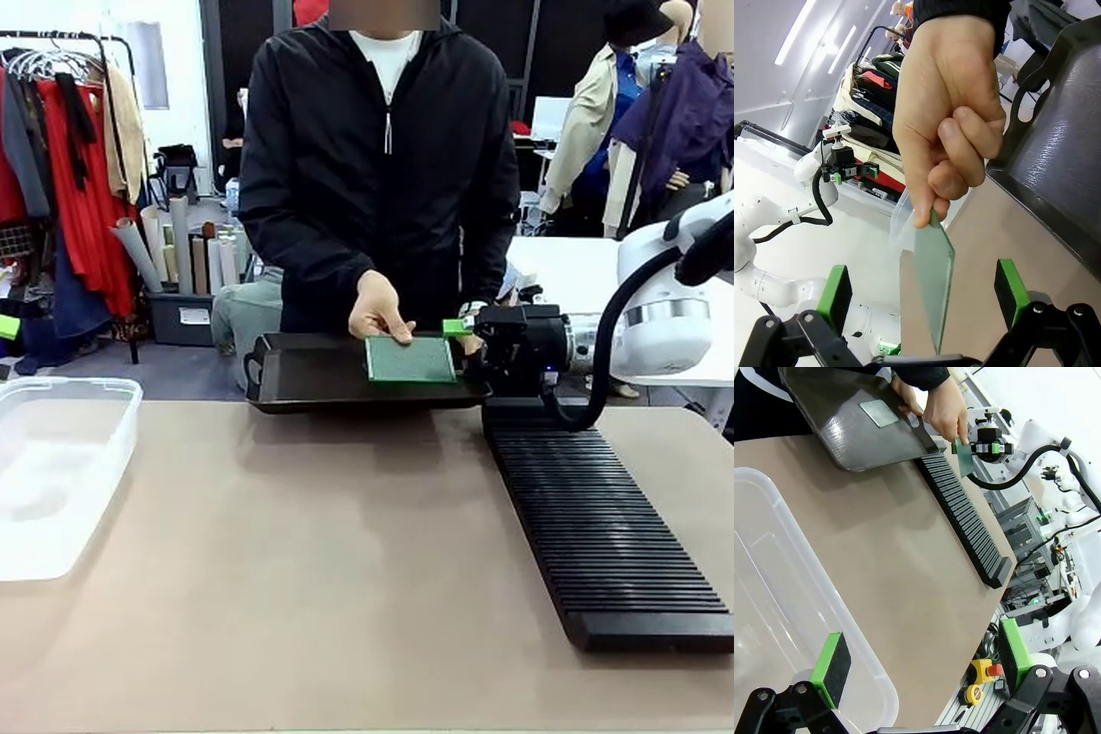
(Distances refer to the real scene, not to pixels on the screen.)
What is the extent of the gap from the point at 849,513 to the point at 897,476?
227 millimetres

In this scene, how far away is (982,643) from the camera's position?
881mm

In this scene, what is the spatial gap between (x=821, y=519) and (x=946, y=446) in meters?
0.724

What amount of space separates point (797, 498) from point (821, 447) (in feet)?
0.499

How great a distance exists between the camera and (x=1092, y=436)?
2.497 m

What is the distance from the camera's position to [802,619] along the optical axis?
1.060 feet

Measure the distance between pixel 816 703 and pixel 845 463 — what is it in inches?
17.03

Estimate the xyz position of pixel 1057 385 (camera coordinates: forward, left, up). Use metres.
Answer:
(2.437, -1.595, 1.826)

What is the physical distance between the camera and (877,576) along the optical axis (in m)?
0.485

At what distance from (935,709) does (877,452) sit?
20.55 inches

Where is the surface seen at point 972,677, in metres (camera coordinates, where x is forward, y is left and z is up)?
(0.776, -0.175, -0.386)

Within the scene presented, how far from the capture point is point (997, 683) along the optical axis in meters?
0.898

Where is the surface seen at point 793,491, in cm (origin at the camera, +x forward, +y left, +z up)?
(40.8, 19.7, 9.5)

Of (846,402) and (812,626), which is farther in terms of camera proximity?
(846,402)

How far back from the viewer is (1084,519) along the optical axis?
251.0 centimetres

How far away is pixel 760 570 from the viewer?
317 mm

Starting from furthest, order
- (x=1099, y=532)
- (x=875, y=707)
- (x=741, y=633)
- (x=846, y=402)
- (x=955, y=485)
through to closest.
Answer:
(x=1099, y=532)
(x=955, y=485)
(x=846, y=402)
(x=875, y=707)
(x=741, y=633)

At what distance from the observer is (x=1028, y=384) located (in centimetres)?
257.1

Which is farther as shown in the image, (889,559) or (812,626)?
(889,559)

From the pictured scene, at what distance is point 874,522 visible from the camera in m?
0.537

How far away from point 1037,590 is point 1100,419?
2052 mm

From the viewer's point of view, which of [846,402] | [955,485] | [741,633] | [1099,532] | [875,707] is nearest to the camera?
[741,633]
